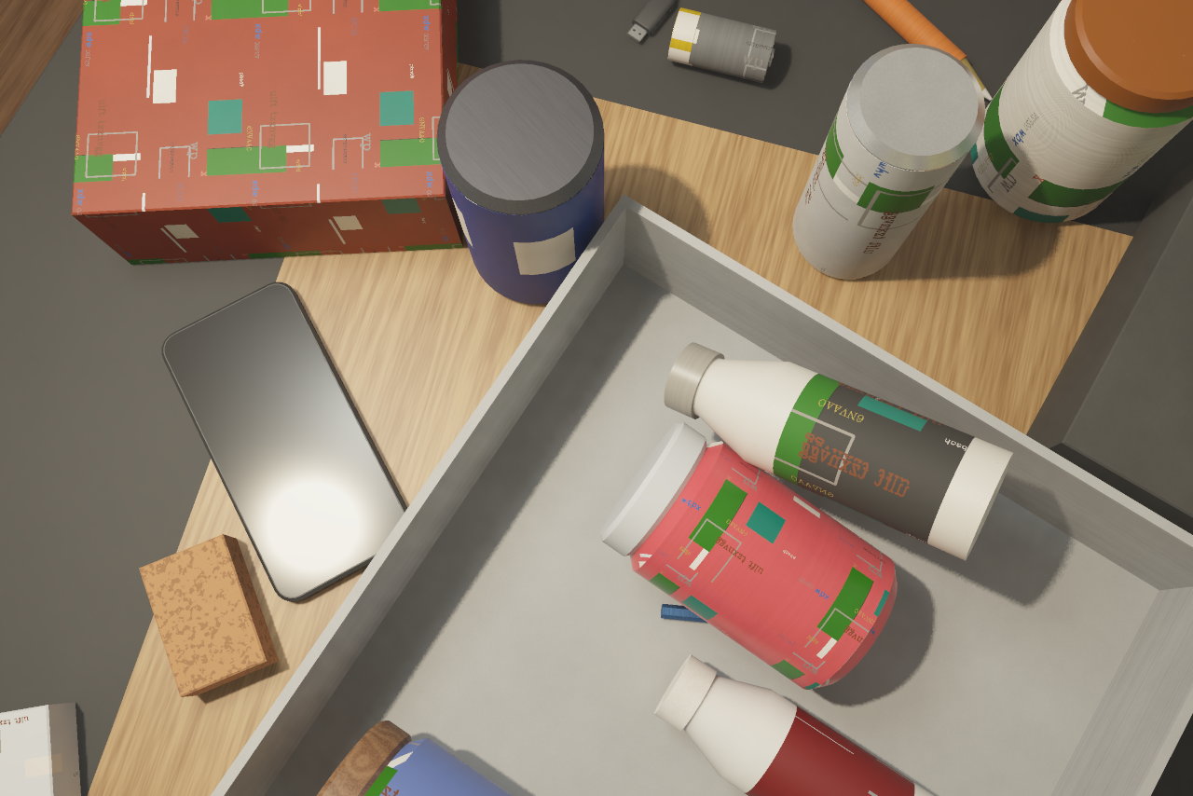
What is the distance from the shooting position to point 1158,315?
0.48 m

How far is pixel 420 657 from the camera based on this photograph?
19.98 inches

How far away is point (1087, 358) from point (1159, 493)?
7.3 centimetres

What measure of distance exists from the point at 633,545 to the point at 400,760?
0.12 metres

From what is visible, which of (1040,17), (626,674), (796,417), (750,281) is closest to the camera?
(796,417)

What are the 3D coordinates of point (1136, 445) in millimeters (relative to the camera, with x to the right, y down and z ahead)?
(225, 20, 465)

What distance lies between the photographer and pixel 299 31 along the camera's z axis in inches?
20.04

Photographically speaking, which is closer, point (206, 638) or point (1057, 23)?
point (1057, 23)

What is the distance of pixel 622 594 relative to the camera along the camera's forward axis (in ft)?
1.68

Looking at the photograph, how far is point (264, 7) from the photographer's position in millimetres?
512

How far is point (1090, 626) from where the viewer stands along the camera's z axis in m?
0.51

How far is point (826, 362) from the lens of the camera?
19.83 inches

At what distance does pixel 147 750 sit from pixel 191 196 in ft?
0.81

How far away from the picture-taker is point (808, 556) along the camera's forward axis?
444 millimetres

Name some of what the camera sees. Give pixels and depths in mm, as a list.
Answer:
- bottle (844, 445): 427 mm
- can (886, 157): 423 mm

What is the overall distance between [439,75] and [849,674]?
32.7cm

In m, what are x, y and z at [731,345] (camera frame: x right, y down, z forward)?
(0.065, -0.025, 0.540)

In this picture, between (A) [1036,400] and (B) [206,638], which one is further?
(A) [1036,400]
